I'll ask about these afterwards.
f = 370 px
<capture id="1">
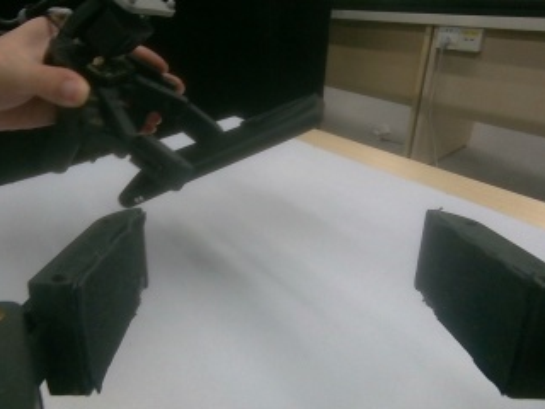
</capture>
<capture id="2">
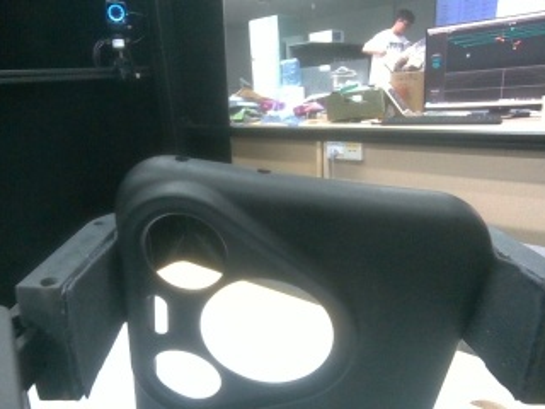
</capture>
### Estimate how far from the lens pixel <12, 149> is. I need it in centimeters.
Around 113.5 cm

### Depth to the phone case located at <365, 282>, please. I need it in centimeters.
Around 8.0 cm

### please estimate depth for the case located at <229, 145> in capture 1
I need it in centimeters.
Around 27.1 cm

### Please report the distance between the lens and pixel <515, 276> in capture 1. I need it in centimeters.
Around 7.4 cm

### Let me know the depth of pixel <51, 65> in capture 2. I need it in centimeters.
Around 121.1 cm

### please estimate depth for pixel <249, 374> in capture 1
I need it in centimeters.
Around 23.6 cm

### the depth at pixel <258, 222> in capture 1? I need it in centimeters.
Around 38.5 cm

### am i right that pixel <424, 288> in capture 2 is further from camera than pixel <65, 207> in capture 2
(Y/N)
N

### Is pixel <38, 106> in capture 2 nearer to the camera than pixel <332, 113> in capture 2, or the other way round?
Pixel <38, 106> in capture 2

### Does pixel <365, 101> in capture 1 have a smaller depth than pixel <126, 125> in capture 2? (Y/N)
N

